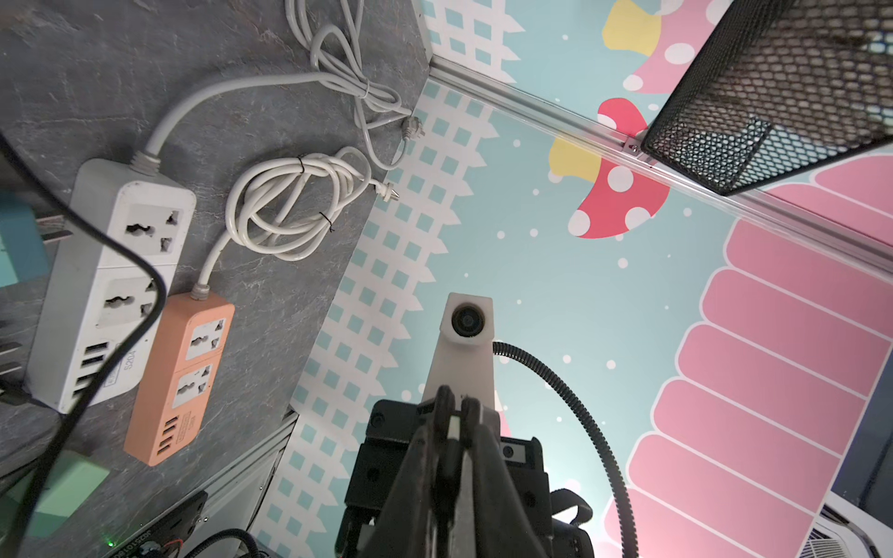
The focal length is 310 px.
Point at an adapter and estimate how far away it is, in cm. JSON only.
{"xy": [193, 324], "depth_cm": 27.5}
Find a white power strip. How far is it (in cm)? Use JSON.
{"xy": [100, 293], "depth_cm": 19.8}
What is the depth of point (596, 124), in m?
0.578
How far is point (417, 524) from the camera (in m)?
0.062
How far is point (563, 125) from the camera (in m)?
0.595
